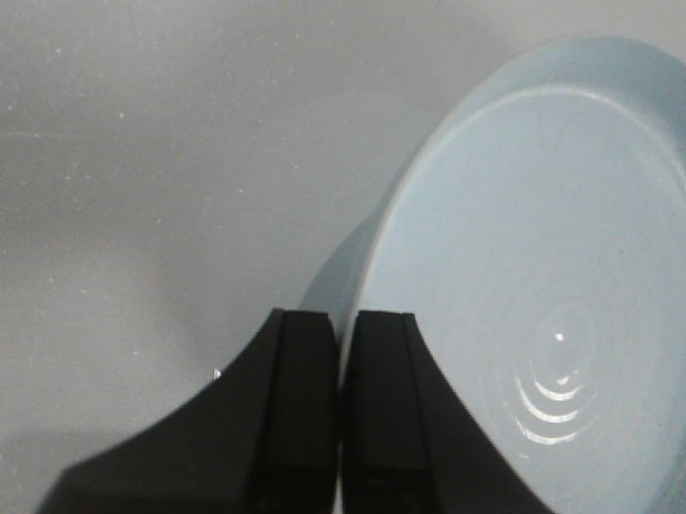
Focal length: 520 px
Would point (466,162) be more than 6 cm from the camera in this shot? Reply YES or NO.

YES

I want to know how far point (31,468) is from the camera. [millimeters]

153

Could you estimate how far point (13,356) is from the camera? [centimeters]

14.8

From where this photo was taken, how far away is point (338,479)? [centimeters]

7.8

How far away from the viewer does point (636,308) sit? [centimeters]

18.1

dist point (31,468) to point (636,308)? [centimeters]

19.6

